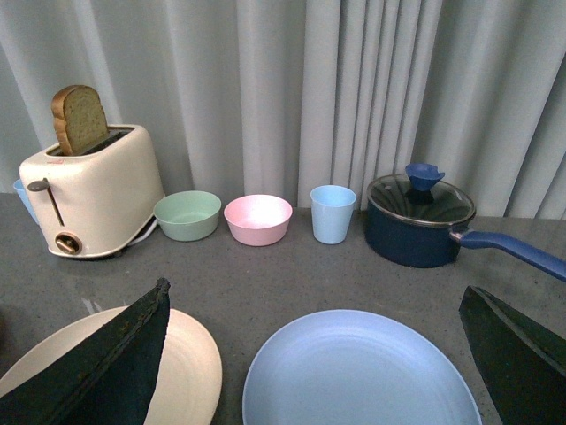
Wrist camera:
Question: Where in the image do you see a cream plate, and how far from the camera (in cm)? Don't guess: give "None" if it isn't shown.
Answer: (190, 363), 38cm

Question: Is a blue plate in the frame?
Answer: yes

Question: Is it the case that point (378, 367) lies farther from the camera than the dark blue pot at (421, 220)? Don't guess: give "None" if it isn't shown.
Answer: no

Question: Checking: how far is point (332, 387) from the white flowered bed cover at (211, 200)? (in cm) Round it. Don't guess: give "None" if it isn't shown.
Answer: None

Question: I want to know how far point (163, 269) is from point (462, 315). (in cm) Round it.
Answer: 50cm

Question: Quick one: depth of point (279, 299)? (in cm) Round it.
Answer: 49cm

